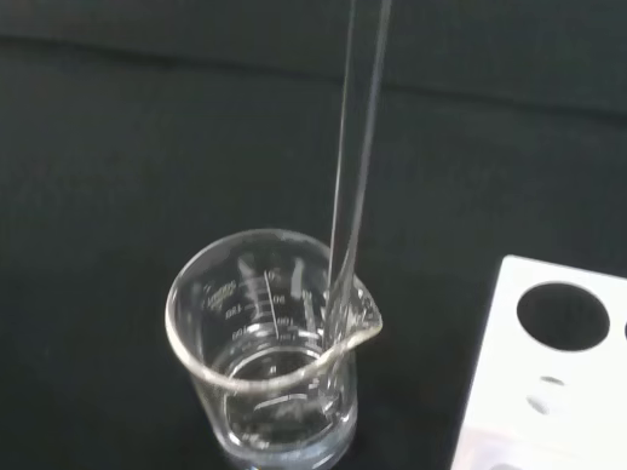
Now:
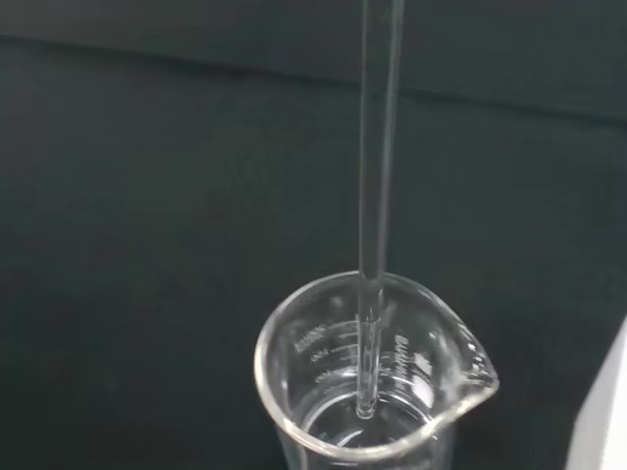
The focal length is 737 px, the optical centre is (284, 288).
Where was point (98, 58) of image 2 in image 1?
[33, 49]
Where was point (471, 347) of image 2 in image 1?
[360, 293]
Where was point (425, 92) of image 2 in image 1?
[344, 80]
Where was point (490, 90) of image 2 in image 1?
[403, 78]
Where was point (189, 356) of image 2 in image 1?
[119, 325]
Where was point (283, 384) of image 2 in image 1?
[198, 338]
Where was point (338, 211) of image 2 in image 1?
[261, 189]
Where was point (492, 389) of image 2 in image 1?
[377, 328]
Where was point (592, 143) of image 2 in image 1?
[494, 125]
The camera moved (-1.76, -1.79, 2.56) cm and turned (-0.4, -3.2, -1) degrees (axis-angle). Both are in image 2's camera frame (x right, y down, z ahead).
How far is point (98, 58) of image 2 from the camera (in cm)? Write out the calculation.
Same point in image 1: (33, 49)
Lens distortion: small
With the camera's turn undone = (33, 49) rotated by (0.4, 3.2, 1) degrees = (82, 43)
Disparity in x = 82 - 98 = -16 px
Pixels from centre = 82 - 284 = -202 px
Depth = (focal length · move right - pixels from centre · move ahead) / disparity = (737 · (-1.76) - (-202) · 2.56) / (-16) = (-1297.12 - (-517.12)) / (-16) = -780 / (-16) = 48.8 cm
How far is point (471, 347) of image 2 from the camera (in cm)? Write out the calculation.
Same point in image 1: (360, 293)
Lens distortion: small
With the camera's turn undone = (360, 293) rotated by (0.4, 3.2, 1) degrees = (402, 290)
Disparity in x = 402 - 471 = -69 px
Pixels from centre = 402 - 284 = 118 px
Depth = (focal length · move right - pixels from centre · move ahead) / disparity = (737 · (-1.76) - 118 · 2.56) / (-69) = (-1297.12 - 302.08) / (-69) = -1599.2 / (-69) = 23.2 cm
